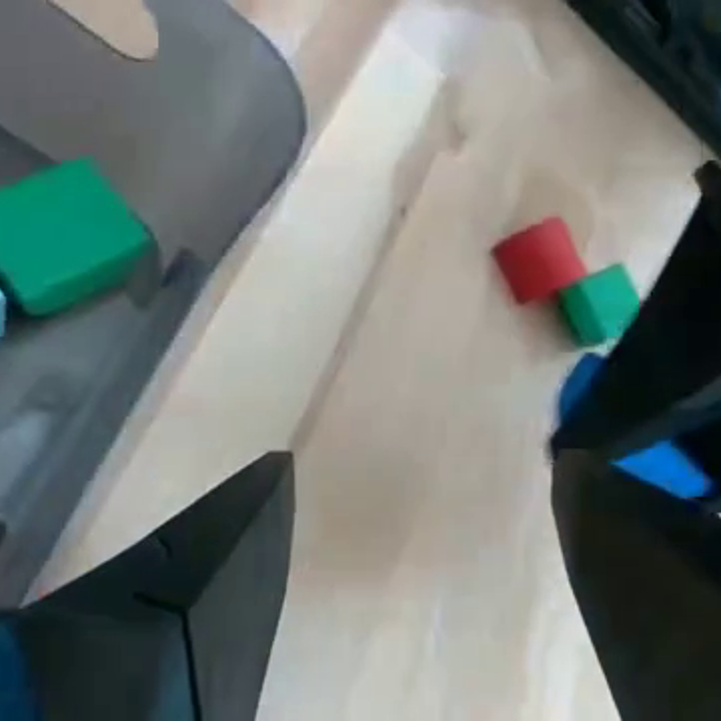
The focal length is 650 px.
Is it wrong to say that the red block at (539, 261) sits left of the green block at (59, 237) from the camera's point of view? Yes
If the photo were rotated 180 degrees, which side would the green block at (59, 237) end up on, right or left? Right
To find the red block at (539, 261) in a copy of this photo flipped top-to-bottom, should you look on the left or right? Right
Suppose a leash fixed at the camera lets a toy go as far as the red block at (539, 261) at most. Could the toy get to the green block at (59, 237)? Yes
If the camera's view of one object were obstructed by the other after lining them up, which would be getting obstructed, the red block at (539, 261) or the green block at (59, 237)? The red block
